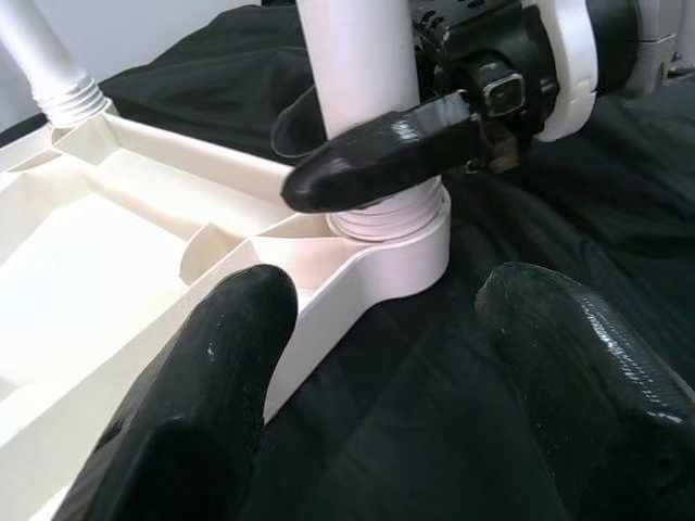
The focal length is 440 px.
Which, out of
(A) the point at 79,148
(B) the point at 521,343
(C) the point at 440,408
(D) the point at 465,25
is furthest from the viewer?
(A) the point at 79,148

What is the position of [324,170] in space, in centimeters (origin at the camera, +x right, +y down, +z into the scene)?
(-0.9, -2.9, 13.7)

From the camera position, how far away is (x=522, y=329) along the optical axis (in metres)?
0.081

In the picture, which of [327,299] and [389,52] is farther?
[327,299]

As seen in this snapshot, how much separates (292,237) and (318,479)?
0.105m

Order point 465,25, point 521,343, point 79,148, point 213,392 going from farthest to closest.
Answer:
point 79,148 > point 465,25 > point 521,343 > point 213,392

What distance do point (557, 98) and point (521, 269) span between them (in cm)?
8.4

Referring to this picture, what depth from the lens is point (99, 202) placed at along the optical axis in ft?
1.058

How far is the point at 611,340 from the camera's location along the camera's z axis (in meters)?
0.064

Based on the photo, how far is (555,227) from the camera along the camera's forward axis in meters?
0.213

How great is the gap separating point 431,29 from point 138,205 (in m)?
0.230

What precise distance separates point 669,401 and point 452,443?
0.125m

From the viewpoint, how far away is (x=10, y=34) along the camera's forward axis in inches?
12.34

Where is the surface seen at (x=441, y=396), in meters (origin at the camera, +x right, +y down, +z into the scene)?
(0.037, 0.056, 0.183)

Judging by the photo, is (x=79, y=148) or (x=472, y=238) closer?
(x=472, y=238)

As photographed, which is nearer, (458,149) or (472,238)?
(458,149)

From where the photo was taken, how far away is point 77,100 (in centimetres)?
33.0

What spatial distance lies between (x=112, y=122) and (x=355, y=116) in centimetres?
28.2

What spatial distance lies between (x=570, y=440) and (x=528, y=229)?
0.552 feet

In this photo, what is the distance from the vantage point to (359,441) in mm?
180

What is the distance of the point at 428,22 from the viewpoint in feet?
0.475

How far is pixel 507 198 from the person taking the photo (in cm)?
23.4

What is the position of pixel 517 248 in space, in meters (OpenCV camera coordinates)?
(0.082, -0.007, 0.218)
